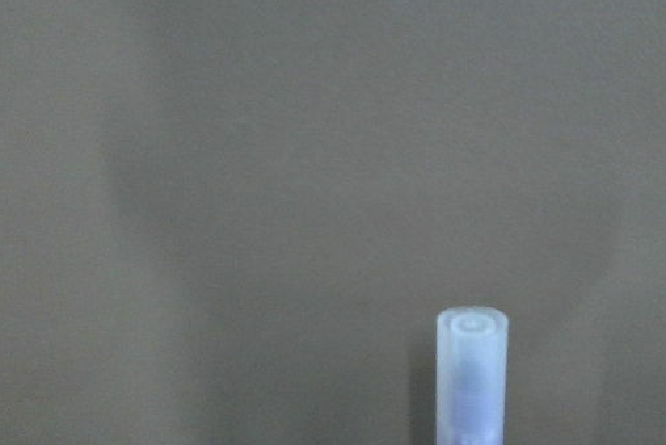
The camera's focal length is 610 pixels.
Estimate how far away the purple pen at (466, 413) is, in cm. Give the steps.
Actual size ≈ 1.5 cm
Endpoints: (437, 413), (504, 413)
Size in pixels = 504 - 437 = 67 px
Depth = focal length * actual size / size in pixels = 610 * 1.5 / 67 = 13.7 cm
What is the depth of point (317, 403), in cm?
19.0
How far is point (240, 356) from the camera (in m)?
0.187
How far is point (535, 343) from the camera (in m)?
0.179
